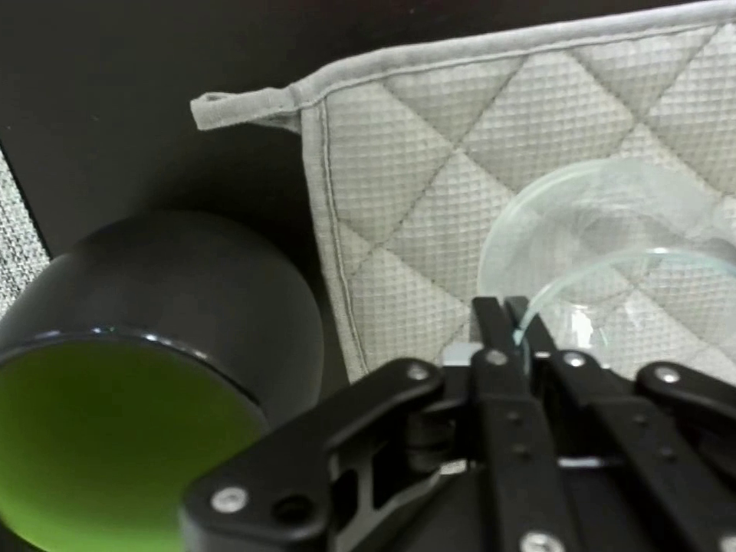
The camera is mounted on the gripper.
> I want to know how far the black mug @ (210, 284) is from the camera. Round it. Reply in plain English.
The camera is 17 centimeters from the black mug @ (210, 284).
> Tell me which of point (666, 424) and point (612, 346) sits nearer to the lens. Reply in plain English.
I'd say point (666, 424).
> Out of point (180, 289) and point (119, 113), which is closer in? Reply in plain English.
It looks like point (180, 289) is nearer.
> Determine the distance from the black mug @ (210, 284) to point (82, 506). Round it. Reply in plain English.
About 7 centimeters.
> I'd like the distance from the camera to point (82, 506). Round it. Reply in plain English.
Roughly 17 centimeters from the viewpoint.
> Tell me if point (467, 254) is beyond 11 centimeters from the camera. Reply YES or NO.
YES.
> So how far away from us is point (407, 225) in this picture? Round it. Reply in plain English.
I'd say 24 centimeters.
